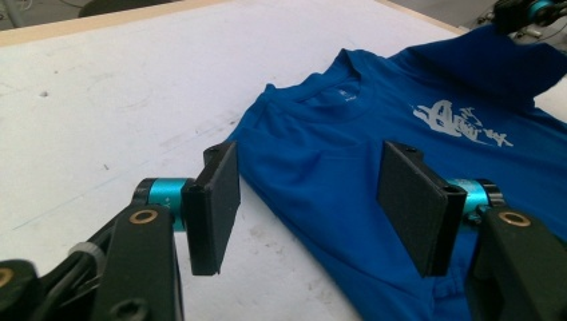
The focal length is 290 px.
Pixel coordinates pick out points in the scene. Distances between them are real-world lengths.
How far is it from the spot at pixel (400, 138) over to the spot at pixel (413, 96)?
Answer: 7.9 centimetres.
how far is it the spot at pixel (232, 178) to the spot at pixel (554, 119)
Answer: 35.3 centimetres.
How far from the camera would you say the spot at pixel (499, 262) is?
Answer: 6.1 centimetres.
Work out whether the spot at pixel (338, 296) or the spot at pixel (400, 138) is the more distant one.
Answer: The spot at pixel (400, 138).
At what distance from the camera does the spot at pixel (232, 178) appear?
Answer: 9.8 centimetres.
